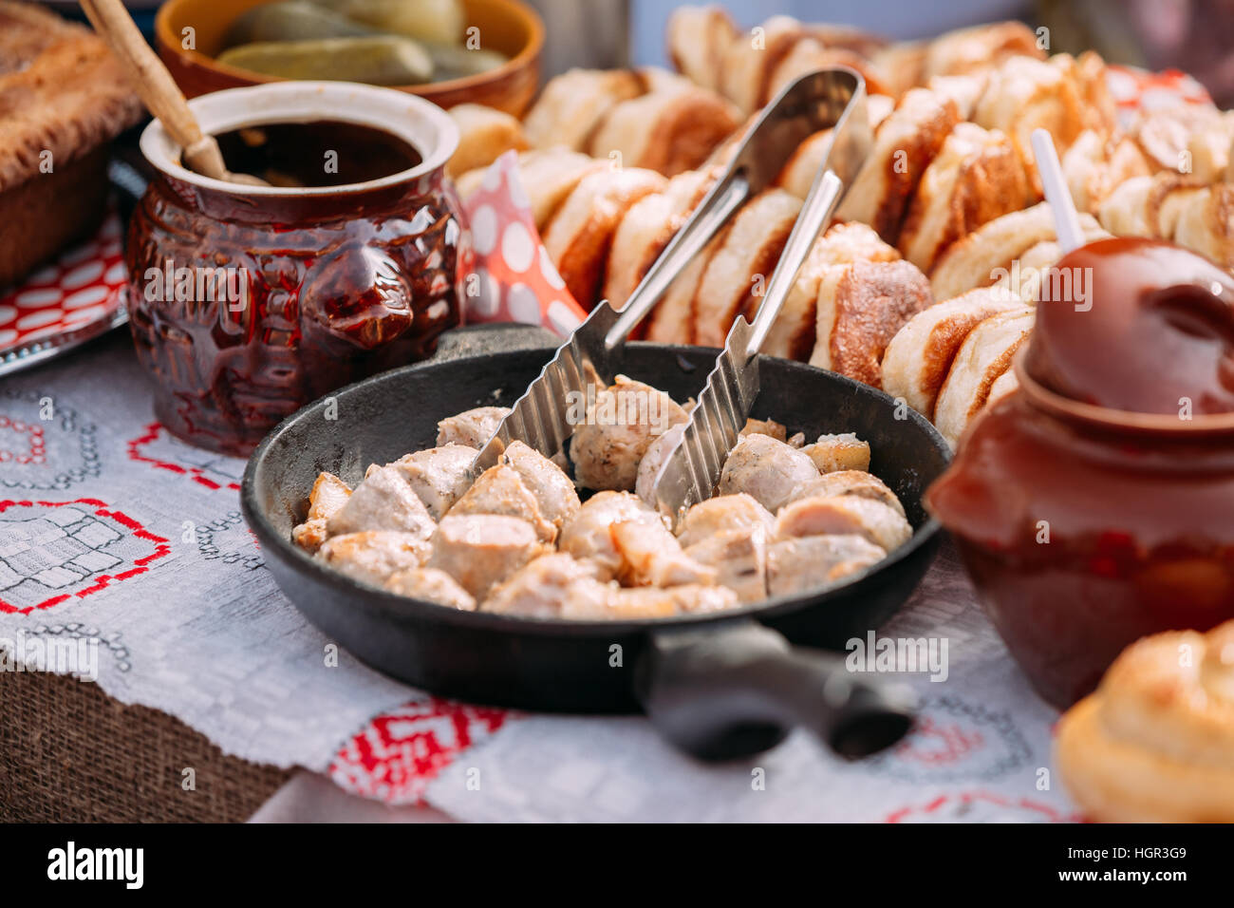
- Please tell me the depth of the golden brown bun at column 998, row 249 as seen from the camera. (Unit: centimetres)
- Approx. 74.2 cm.
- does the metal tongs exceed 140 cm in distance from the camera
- No.
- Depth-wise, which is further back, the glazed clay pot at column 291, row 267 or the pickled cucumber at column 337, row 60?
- The pickled cucumber.
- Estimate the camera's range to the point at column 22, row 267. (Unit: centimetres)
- Approx. 79.7 cm.
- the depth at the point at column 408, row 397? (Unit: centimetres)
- Approx. 68.1 cm.
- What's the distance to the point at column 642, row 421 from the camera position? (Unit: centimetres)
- Approx. 65.8 cm.
